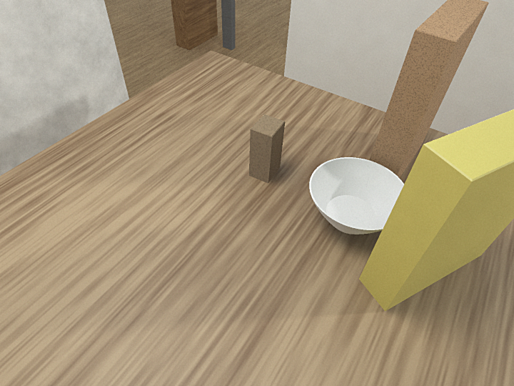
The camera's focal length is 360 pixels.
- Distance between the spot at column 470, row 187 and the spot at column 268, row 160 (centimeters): 21.3
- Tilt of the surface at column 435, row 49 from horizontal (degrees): 90
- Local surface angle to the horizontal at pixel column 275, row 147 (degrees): 90
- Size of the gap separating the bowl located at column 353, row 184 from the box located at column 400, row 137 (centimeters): 0.8
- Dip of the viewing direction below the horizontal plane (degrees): 47
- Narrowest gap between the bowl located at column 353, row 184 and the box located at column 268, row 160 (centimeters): 4.8
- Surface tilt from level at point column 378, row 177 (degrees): 60
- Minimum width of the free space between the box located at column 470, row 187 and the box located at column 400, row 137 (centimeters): 6.8
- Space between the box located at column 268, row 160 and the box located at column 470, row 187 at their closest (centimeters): 14.3
